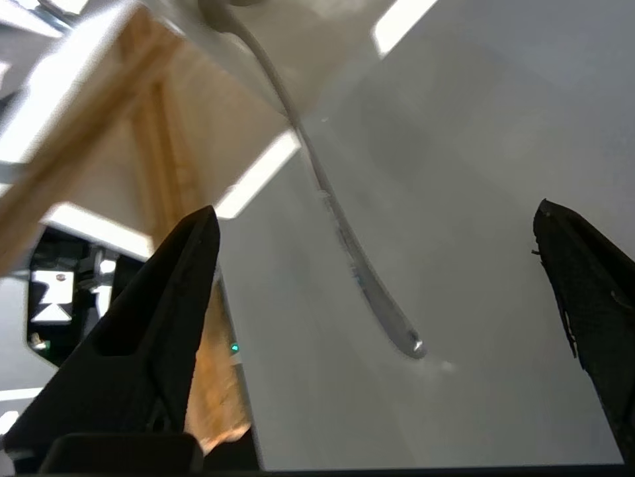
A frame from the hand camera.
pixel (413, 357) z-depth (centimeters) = 16.0
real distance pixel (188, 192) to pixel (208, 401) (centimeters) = 8.3
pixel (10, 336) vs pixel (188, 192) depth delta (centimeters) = 40.2
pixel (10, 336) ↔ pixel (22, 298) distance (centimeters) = 5.7
